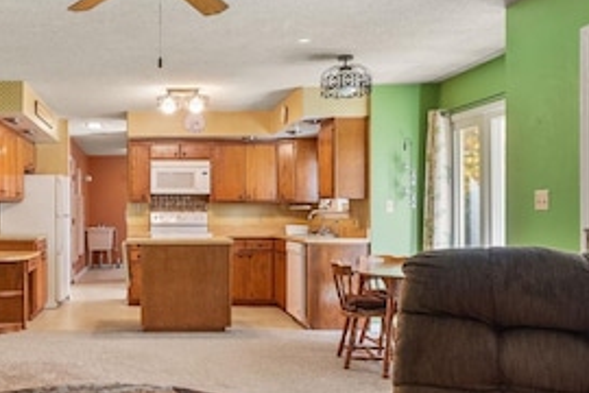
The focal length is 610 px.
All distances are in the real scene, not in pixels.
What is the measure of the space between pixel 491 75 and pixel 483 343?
4388 mm

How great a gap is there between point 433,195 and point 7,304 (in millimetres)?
4274

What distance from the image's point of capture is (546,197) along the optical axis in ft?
13.1

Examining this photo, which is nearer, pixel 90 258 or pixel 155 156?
pixel 155 156

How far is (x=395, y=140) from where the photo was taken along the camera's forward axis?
6746 millimetres

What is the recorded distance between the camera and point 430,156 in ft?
21.5

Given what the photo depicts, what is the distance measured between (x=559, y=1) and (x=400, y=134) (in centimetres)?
293

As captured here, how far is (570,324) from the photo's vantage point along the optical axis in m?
1.96

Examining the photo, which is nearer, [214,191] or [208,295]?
[208,295]

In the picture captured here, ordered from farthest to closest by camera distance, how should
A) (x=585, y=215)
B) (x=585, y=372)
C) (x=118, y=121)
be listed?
1. (x=118, y=121)
2. (x=585, y=215)
3. (x=585, y=372)

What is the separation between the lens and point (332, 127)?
22.0 ft

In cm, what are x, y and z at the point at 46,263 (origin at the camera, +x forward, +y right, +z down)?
(655, -286, 77)

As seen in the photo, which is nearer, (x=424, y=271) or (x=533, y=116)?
(x=424, y=271)

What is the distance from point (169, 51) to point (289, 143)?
3.04m

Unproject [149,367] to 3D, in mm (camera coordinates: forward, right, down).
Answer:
(4325, -1077, 1265)

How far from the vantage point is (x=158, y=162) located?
293 inches

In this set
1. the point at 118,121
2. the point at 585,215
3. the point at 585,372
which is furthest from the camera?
the point at 118,121

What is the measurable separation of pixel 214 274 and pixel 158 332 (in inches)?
30.1

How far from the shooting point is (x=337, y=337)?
19.3 feet

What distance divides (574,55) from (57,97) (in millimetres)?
4833

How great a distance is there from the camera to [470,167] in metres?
6.44

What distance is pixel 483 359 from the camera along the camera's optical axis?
1.88 m

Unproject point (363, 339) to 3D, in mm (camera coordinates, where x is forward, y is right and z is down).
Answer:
(5253, 496, 1176)
